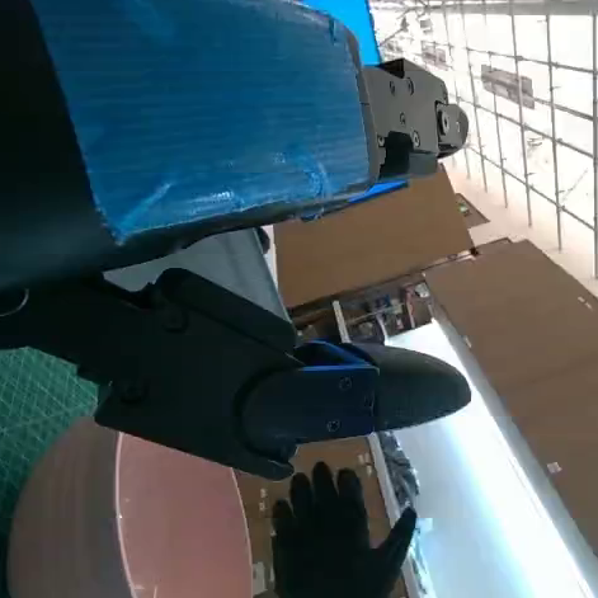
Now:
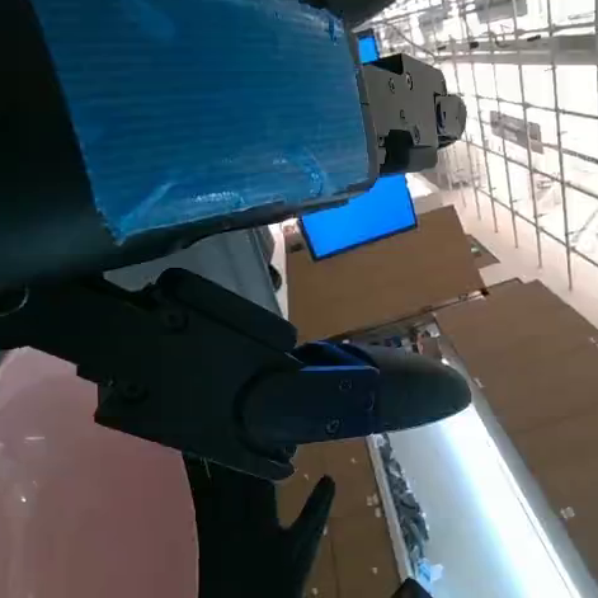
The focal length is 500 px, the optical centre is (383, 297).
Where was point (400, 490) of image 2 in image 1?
[391, 448]
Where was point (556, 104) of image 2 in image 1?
[549, 57]
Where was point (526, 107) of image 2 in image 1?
[518, 60]
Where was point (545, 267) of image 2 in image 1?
[534, 226]
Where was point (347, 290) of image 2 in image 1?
[335, 250]
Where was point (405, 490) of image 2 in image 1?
[396, 448]
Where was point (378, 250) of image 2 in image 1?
[367, 210]
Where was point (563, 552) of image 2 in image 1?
[549, 505]
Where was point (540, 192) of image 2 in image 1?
[530, 149]
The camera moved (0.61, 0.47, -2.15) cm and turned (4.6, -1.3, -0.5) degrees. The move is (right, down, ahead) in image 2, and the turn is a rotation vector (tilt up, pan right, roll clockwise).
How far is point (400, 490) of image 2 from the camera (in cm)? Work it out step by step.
Same point in image 1: (391, 448)
Lens distortion: small
Without the rotation = (391, 448) rotated by (-4.6, 1.3, 0.5) degrees = (401, 493)
Disparity in y = 493 - 490 = 3 px, too small to triangulate
Depth by eye ≈ 286.9 cm
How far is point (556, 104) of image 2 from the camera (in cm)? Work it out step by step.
Same point in image 1: (549, 57)
Lens distortion: small
Without the rotation = (549, 57) rotated by (-4.6, 1.3, 0.5) degrees = (558, 104)
Disparity in x = 558 - 556 = 2 px, too small to triangulate
Depth by eye ≈ 395.5 cm
